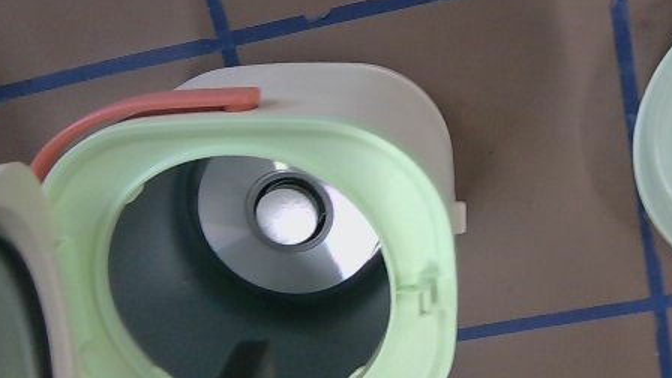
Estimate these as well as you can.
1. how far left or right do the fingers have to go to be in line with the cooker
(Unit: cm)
Left by 11.4 cm.
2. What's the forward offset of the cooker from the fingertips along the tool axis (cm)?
25.6 cm.
